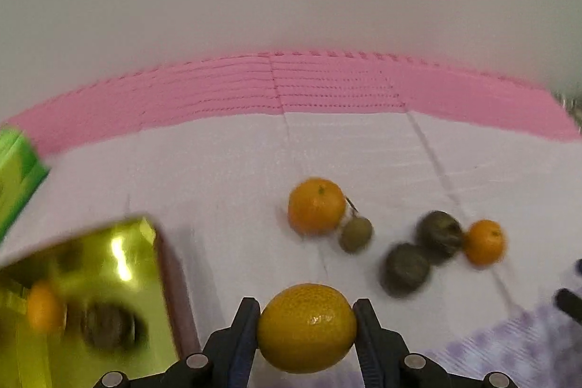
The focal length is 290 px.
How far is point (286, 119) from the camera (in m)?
0.300
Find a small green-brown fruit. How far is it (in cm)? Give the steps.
Position in the image: (355, 234)
Edges: (341, 248), (370, 221)
Span in pixels = √((370 - 341)² + (248 - 221)²) = 40 px
Real span ≈ 3.0 cm
Distance = focal length · real span / span in pixels = 290 · 3.0 / 40 = 21.8 cm
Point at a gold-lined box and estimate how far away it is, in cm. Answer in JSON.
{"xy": [67, 336], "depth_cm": 16.7}
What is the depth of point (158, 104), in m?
0.305
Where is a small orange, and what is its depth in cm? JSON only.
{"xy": [485, 243], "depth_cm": 21.5}
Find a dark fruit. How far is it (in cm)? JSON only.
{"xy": [107, 326], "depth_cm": 15.6}
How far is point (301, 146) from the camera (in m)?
0.281
